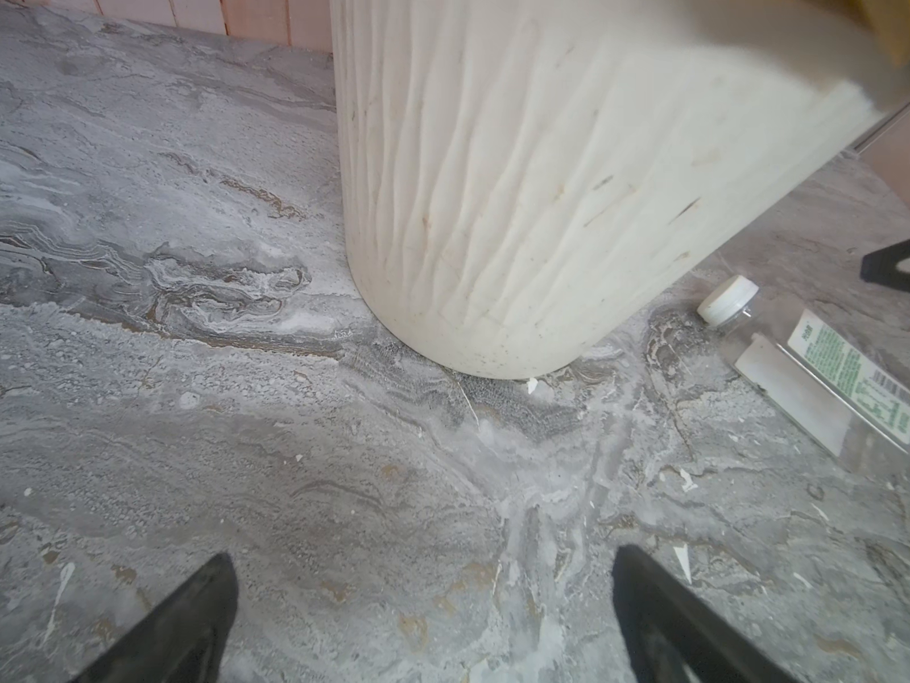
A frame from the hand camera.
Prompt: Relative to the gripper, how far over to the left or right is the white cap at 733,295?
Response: Right: 9.7 inches.

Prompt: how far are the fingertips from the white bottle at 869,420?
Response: Roughly 13.8 inches.

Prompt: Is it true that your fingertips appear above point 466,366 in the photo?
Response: No.

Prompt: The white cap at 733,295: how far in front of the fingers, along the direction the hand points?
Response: Roughly 8.7 inches.

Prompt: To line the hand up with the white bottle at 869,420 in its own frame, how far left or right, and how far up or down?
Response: Right: 12.2 inches, down: 2.7 inches.

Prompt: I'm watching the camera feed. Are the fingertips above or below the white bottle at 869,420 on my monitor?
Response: Below.

